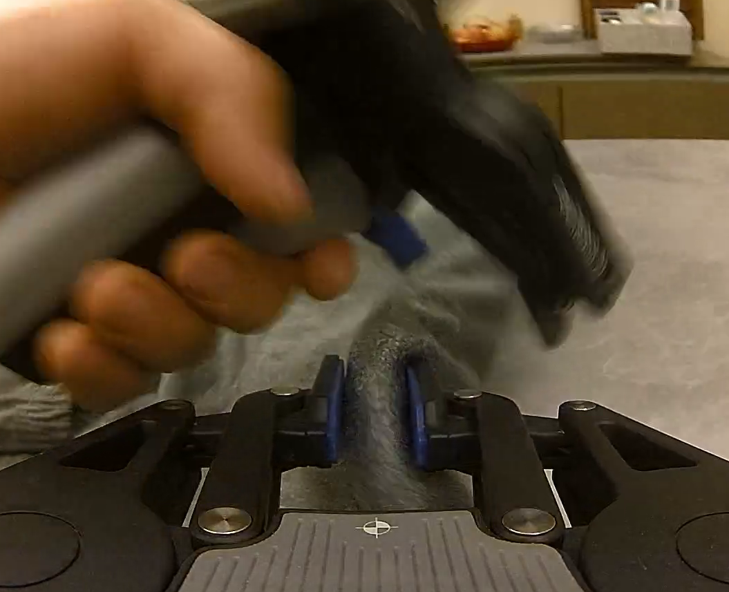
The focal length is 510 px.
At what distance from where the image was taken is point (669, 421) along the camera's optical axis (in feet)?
0.53

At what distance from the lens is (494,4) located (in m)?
1.35

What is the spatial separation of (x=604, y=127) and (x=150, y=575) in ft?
4.32

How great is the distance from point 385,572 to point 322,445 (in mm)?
36

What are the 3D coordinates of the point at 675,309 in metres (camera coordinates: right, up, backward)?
(0.145, -0.008, -0.210)

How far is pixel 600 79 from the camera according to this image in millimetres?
1069

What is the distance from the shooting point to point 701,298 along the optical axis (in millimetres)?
212

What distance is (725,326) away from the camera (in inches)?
7.58

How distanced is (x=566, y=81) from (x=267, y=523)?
4.163 ft

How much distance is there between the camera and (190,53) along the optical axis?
81 mm

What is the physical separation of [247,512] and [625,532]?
0.162 feet

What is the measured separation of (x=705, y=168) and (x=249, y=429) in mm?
415

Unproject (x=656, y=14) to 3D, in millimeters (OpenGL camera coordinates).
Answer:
(732, 697, -996)

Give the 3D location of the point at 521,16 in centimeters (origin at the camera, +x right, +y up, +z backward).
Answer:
(47.6, 84.9, -135.2)

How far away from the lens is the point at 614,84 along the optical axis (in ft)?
3.49

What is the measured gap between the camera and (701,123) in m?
1.04

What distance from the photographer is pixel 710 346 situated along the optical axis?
18.5 centimetres

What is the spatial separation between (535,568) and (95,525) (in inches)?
2.19
